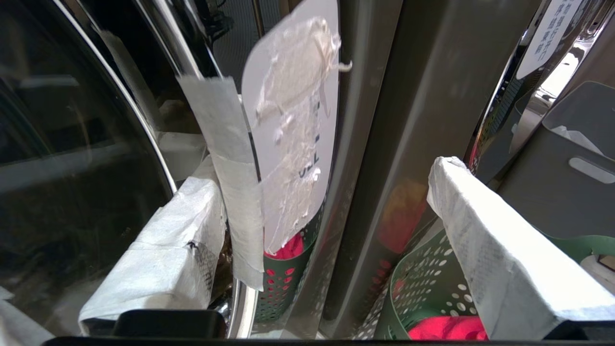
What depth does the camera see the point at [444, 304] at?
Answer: approximately 547 millimetres
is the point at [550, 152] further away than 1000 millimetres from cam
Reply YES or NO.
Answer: NO
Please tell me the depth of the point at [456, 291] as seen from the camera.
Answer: approximately 523 millimetres
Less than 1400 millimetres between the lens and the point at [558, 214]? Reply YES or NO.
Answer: YES
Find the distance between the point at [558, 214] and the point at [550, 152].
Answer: approximately 153 millimetres
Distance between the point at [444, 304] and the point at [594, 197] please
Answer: approximately 382 millimetres
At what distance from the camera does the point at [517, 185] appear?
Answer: approximately 703 millimetres
